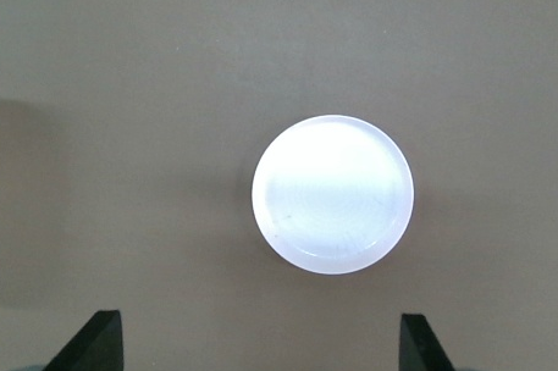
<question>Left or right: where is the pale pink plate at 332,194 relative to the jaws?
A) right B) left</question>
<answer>A)</answer>
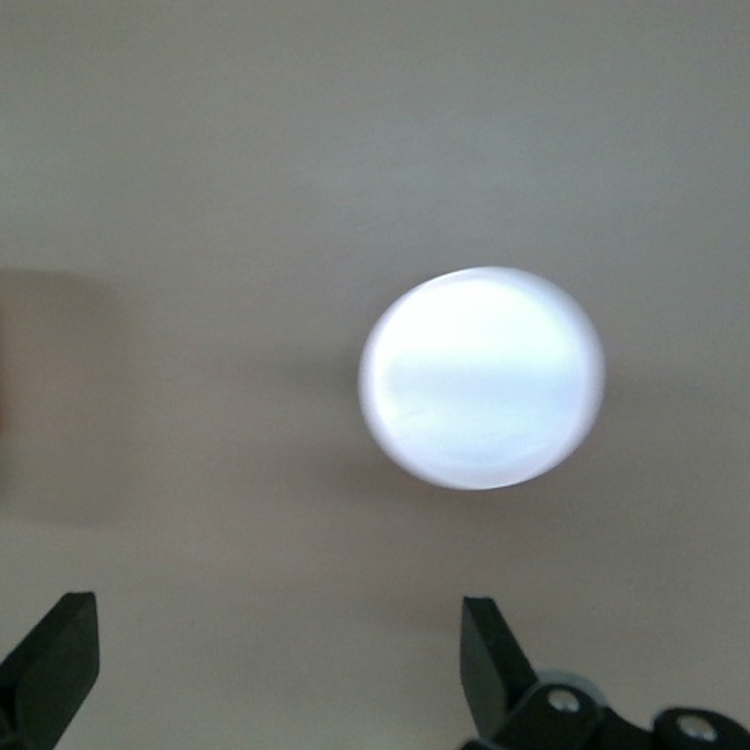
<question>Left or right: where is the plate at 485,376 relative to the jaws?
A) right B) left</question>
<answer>A)</answer>
